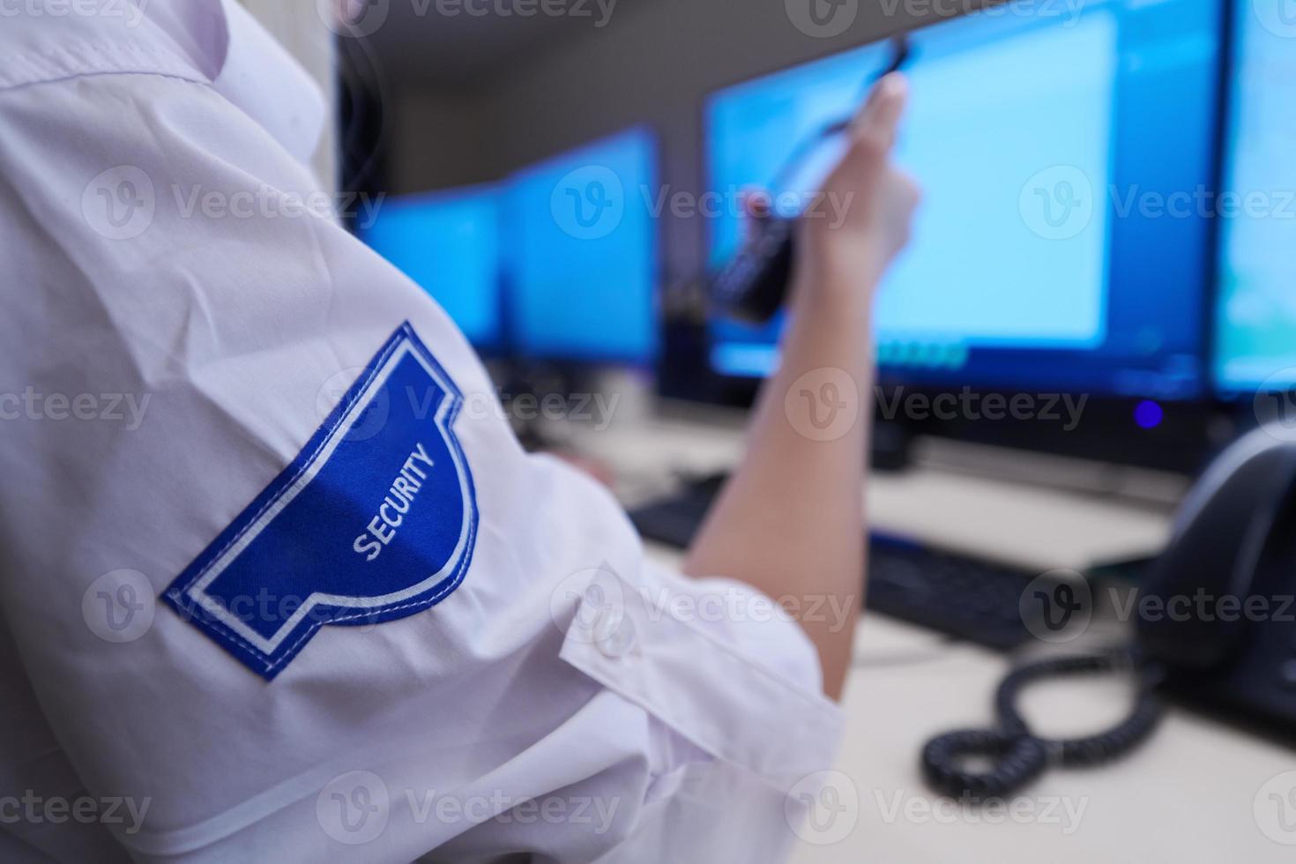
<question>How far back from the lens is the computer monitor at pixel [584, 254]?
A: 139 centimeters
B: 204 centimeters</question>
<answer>A</answer>
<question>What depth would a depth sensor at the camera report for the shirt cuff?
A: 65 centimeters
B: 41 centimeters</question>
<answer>B</answer>
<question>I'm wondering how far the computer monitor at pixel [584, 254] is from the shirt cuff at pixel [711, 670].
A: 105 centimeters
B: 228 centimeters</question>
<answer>A</answer>
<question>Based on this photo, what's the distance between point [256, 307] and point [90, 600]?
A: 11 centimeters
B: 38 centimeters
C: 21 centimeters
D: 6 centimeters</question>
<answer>A</answer>
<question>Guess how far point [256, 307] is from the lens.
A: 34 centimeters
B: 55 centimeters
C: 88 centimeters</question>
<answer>A</answer>
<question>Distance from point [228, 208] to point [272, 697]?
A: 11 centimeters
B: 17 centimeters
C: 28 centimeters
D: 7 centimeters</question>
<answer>B</answer>
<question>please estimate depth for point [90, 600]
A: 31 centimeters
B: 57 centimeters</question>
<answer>A</answer>
